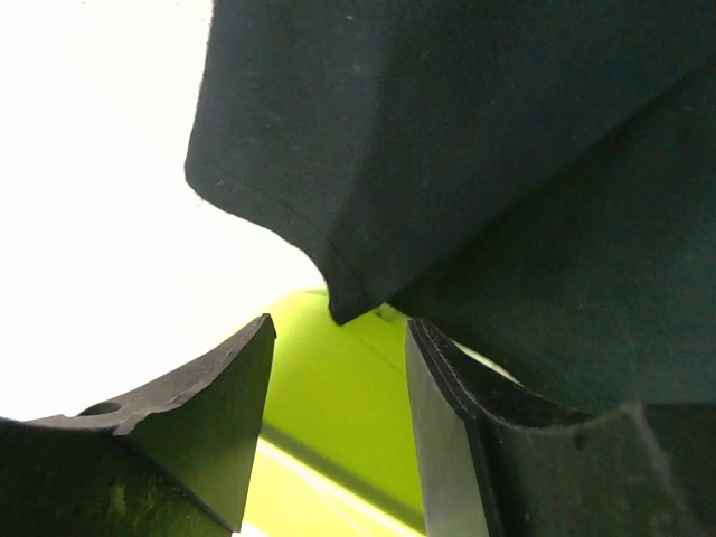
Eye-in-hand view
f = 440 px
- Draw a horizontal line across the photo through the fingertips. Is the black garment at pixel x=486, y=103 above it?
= yes
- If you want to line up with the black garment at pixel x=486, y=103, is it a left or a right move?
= right
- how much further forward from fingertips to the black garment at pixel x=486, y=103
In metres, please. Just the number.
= 0.020
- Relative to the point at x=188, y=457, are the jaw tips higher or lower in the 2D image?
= higher
